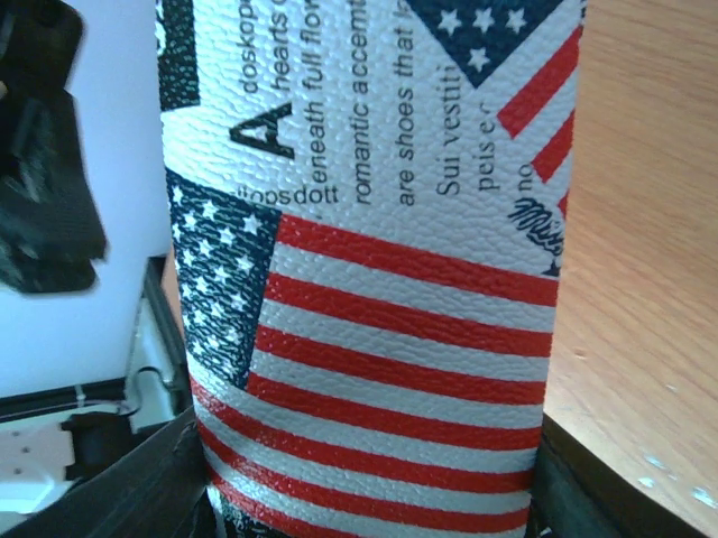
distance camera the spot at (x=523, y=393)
6 centimetres or so.
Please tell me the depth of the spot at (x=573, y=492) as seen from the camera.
Roughly 7 centimetres.
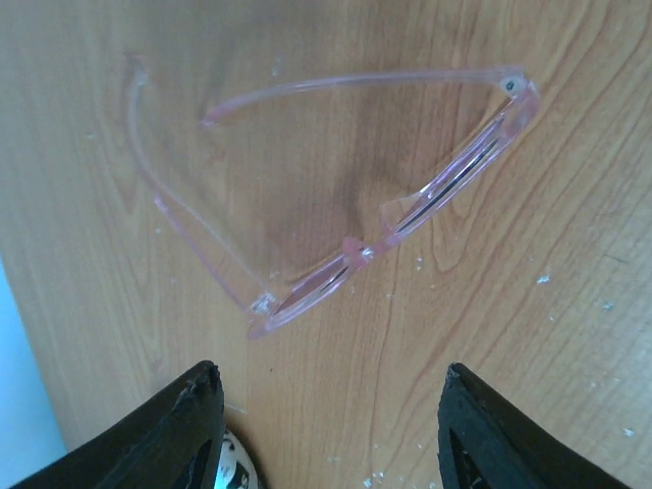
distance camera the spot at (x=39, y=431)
52 centimetres or so.
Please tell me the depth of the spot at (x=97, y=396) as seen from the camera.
Roughly 40 centimetres.
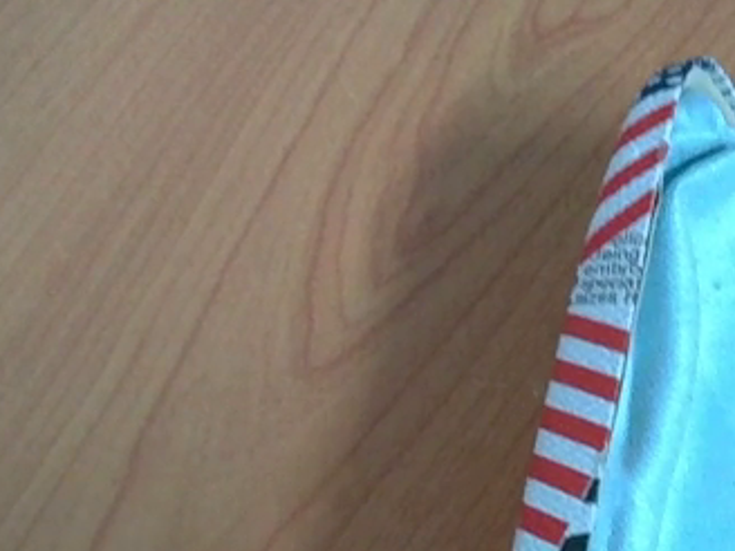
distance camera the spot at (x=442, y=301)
20 centimetres or so.
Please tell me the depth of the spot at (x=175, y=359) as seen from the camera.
Roughly 19 centimetres.
